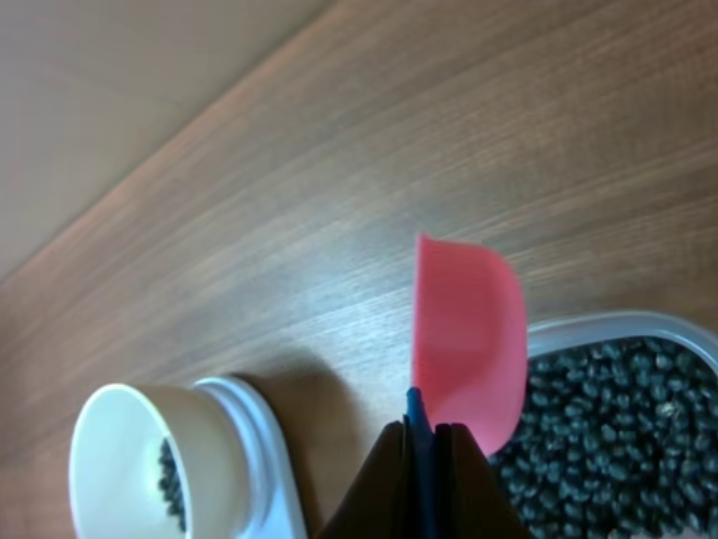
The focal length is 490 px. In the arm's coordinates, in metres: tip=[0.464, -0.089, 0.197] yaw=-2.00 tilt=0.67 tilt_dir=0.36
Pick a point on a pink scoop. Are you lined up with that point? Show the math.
Pink scoop: at (468, 366)
Going straight down, the gripper lands at: (502, 403)
Error right in the picture ~ -0.007 m
Error up in the picture ~ 0.011 m
Picture right, in the arm's axes = (cos(yaw), sin(yaw)) = (cos(-2.00), sin(-2.00)) = (-0.416, -0.909)
Picture up, in the arm's axes = (-sin(yaw), cos(yaw)) = (0.909, -0.416)
Move = error right * picture right + error up * picture up = -0.007 * (-0.416, -0.909) + 0.011 * (0.909, -0.416) = (0.013, 0.002) m
New position = tip + move = (0.464, -0.089) + (0.013, 0.002) = (0.477, -0.087) m
Distance to move = sqrt(0.013**2 + 0.002**2) = 0.013 m
Lined up (within 0.02 m)? 0.013 < 0.02, so yes
